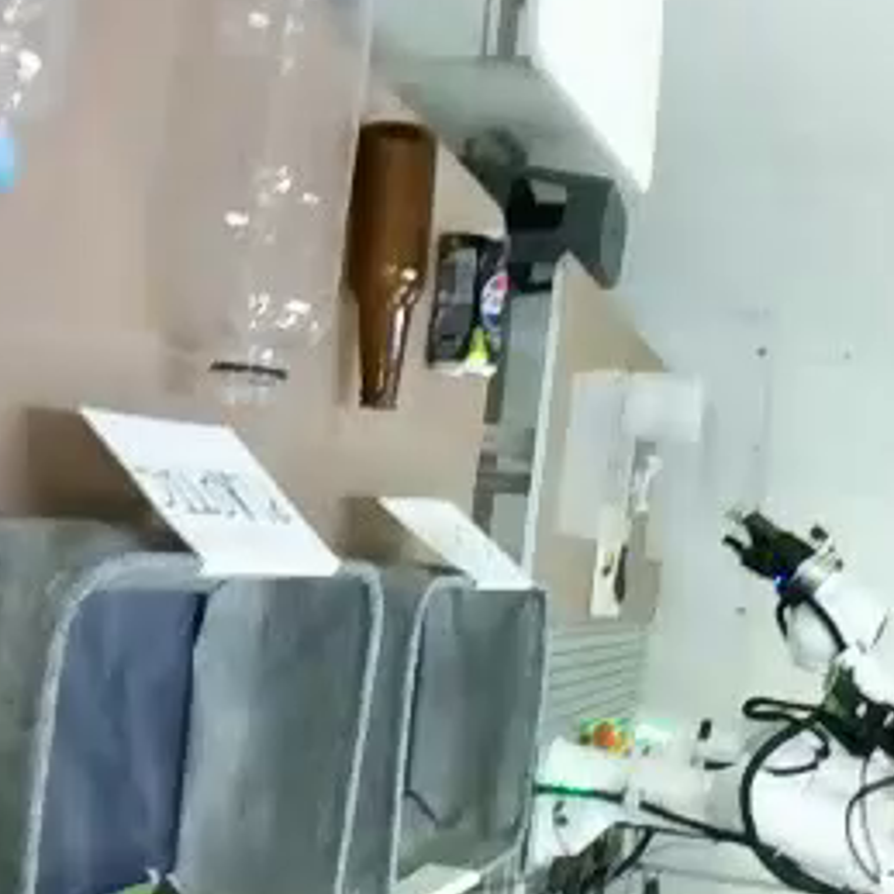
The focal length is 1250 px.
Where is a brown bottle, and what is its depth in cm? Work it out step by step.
Position in the image: (391, 195)
Endpoints: (378, 409), (397, 123)
Span in the image = sqrt((397 - 378)^2 + (409 - 123)^2) = 287 px
Physical span: about 19.7 cm
Depth = focal length * physical span / span in the image = 1250 * 19.7 / 287 = 85.8 cm
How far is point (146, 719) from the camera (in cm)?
63.6
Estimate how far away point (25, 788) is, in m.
0.428
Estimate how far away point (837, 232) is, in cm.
329.9
